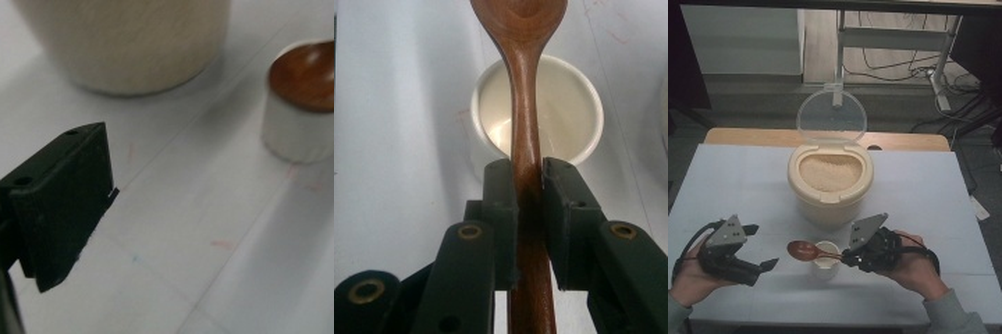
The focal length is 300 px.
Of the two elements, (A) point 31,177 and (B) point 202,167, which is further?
(B) point 202,167

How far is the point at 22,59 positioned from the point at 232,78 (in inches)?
8.16

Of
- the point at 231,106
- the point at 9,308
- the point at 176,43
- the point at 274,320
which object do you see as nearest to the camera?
the point at 9,308

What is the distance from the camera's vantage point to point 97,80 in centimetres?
24.8

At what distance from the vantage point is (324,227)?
19.4 cm

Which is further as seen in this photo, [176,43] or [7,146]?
[7,146]

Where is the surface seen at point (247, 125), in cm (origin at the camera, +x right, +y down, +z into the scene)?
(6.8, -3.5, 24.6)

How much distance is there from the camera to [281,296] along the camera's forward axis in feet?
0.581

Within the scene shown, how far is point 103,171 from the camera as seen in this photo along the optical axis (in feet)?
0.314

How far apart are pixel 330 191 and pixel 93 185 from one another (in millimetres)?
183

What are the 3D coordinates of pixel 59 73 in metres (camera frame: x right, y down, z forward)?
(-0.100, -0.089, 0.303)

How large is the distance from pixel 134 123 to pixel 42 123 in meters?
0.078

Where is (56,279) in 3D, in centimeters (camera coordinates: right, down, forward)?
(-2.6, 2.7, 7.7)

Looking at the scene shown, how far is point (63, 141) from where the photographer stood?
0.088 metres

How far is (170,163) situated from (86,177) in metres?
0.152

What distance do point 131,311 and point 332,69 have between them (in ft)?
0.642

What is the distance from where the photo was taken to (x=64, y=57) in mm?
240

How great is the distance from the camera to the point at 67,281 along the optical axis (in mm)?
201

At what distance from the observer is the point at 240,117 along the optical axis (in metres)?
0.251

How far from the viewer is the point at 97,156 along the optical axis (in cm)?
9.3

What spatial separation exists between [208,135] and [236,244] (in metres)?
0.092

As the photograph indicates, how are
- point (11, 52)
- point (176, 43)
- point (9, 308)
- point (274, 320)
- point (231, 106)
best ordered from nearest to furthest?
point (9, 308)
point (274, 320)
point (176, 43)
point (231, 106)
point (11, 52)
